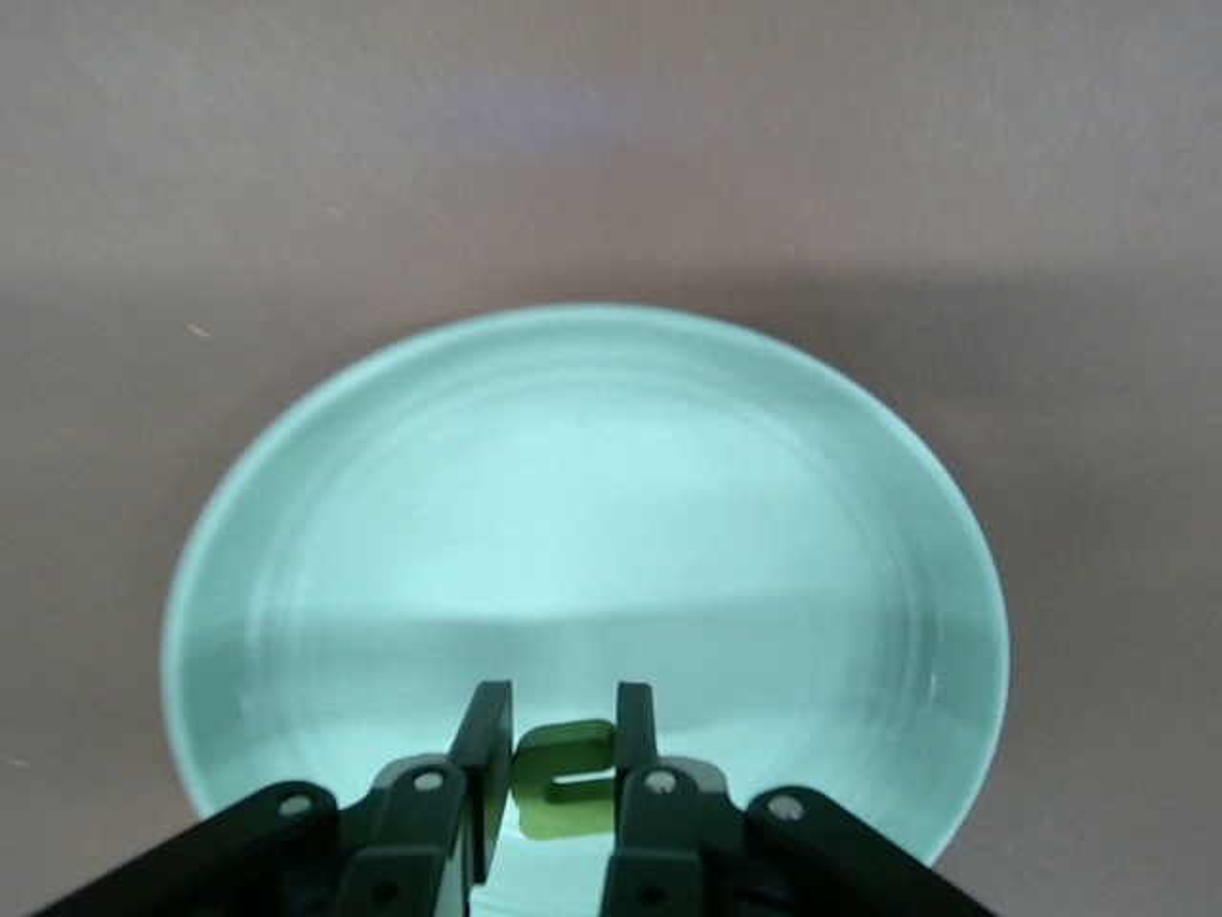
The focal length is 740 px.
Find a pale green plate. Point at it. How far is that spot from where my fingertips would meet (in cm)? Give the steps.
Where the fingertips would meet: at (567, 730), depth ≈ 16.4 cm
Pale green plate: at (566, 501), depth ≈ 18.0 cm
Ahead = object depth - fingertip depth = 18.0 - 16.4 = 1.6 cm
Right of the fingertips ≈ -0.1 cm
Down from the fingertips ≈ -5.0 cm
Total distance = √(ahead² + right² + down²) = √(1.6² + (-0.1)² + (-5.0)²) = 5.3 cm
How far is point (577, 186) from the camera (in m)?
0.164
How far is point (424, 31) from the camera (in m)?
0.153
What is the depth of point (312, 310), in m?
0.171
